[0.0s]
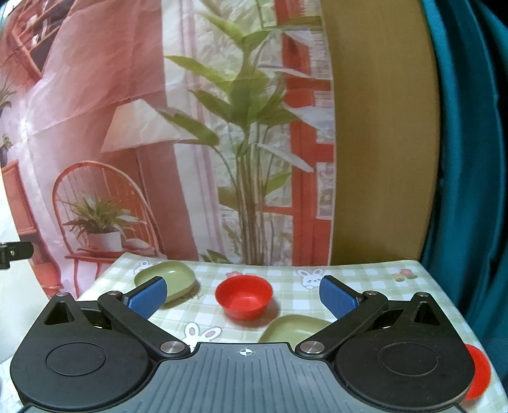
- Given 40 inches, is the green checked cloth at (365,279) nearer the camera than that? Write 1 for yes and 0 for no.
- 1
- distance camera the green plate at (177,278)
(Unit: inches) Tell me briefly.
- It's about 23 inches away.
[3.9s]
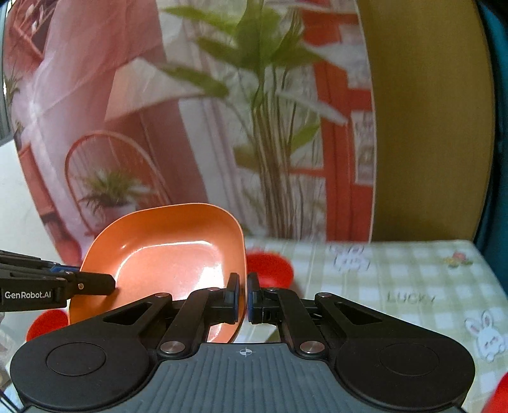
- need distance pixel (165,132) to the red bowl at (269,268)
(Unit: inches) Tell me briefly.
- Best guess: 15 inches.
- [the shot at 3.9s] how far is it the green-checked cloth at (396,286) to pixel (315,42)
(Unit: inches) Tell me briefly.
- Around 18 inches.
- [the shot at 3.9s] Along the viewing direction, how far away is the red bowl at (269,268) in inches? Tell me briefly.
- The depth is 16 inches.
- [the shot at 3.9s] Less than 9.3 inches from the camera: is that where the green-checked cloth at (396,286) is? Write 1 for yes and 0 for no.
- 0
